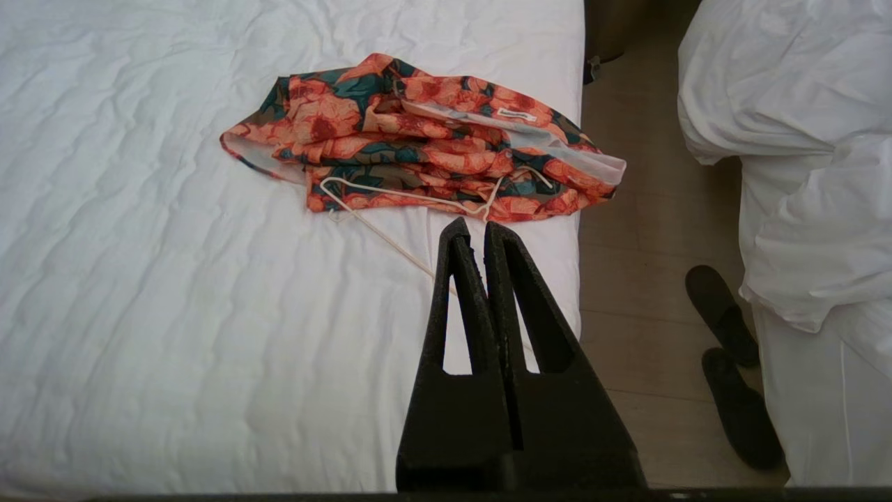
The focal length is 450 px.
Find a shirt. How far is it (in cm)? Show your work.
Position in the image: (426, 139)
Endpoints: (233, 126), (594, 146)
Apparent span = √((594 − 233)² + (146 − 126)²) = 362 px
Real span ≈ 53.9 cm
Depth = focal length × real span / apparent span = 450 × 53.9 / 362 = 67.0 cm
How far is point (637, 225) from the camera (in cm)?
131.8
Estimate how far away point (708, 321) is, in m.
1.193
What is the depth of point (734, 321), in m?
1.163
